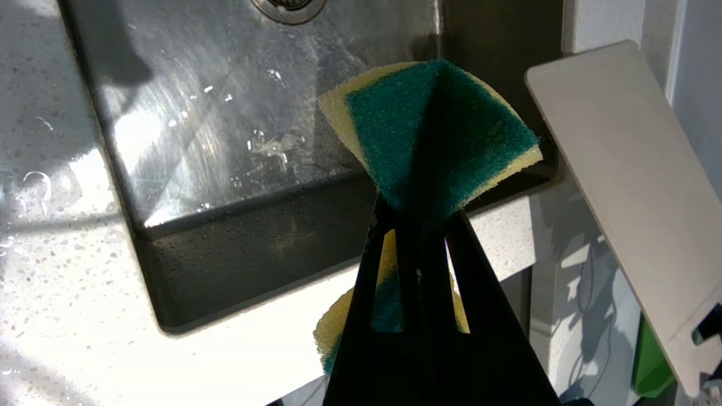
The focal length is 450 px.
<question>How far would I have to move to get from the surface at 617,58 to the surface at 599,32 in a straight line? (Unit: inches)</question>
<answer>2.0 inches</answer>
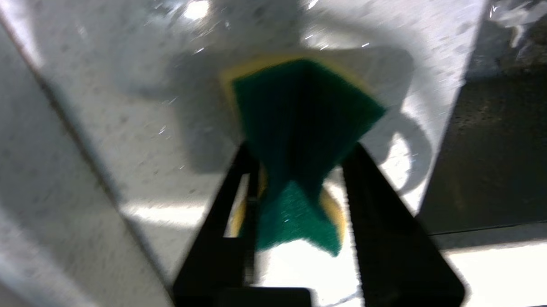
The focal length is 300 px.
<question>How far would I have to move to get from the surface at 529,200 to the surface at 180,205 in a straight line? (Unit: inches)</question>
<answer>9.5 inches</answer>
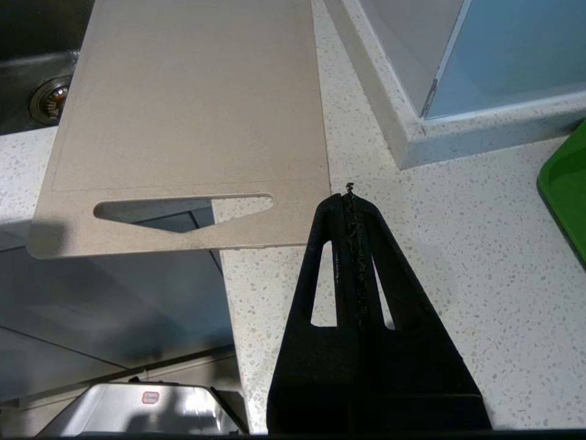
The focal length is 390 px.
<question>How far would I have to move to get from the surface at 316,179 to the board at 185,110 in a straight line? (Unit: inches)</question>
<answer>6.0 inches</answer>
